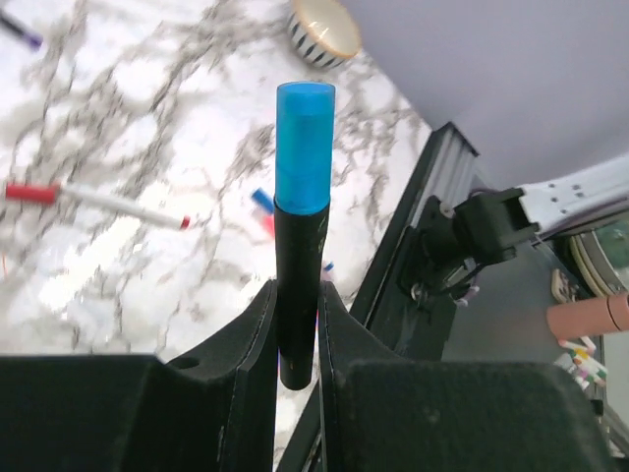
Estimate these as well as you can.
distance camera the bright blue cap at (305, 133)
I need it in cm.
Around 8.7cm.
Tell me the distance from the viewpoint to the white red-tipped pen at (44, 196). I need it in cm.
Estimated at 29.8cm.
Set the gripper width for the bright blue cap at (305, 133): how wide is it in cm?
Around 1.3cm across.
